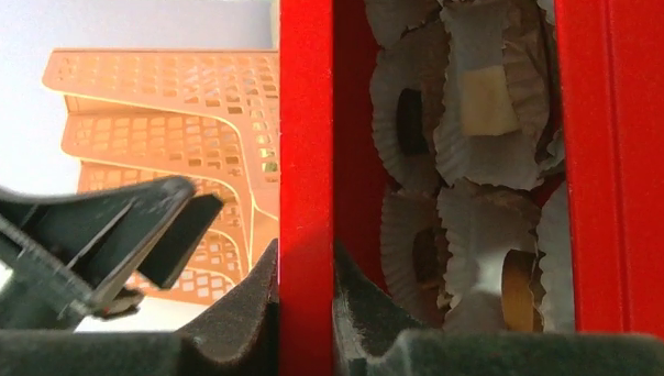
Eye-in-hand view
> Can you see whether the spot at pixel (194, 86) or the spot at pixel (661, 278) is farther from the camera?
spot at pixel (194, 86)
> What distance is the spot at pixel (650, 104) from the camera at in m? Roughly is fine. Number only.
0.10
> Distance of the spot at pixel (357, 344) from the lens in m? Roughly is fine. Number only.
0.07
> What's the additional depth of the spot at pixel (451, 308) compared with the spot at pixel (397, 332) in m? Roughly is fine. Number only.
0.15
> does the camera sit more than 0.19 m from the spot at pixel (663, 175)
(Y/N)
N
